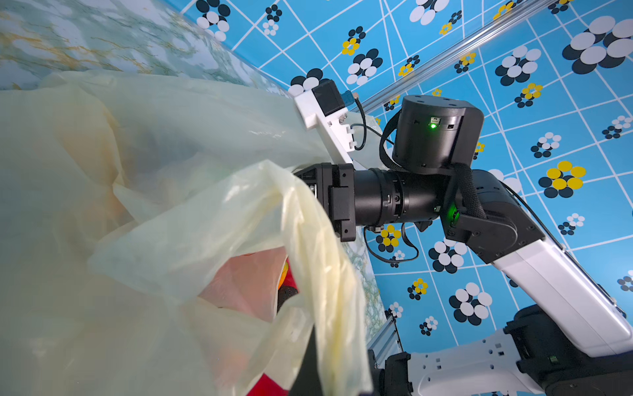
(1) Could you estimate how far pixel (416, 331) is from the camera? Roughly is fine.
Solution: Roughly 0.73 meters.
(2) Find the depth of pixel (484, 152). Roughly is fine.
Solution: Pixel (484, 152) sits about 0.69 meters away.
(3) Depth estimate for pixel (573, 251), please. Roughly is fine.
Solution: Pixel (573, 251) sits about 0.57 meters away.
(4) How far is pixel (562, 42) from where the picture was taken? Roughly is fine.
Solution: Somewhere near 0.63 meters.
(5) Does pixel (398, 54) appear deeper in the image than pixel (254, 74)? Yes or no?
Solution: yes
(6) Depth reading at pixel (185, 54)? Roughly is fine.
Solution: Roughly 0.41 meters.
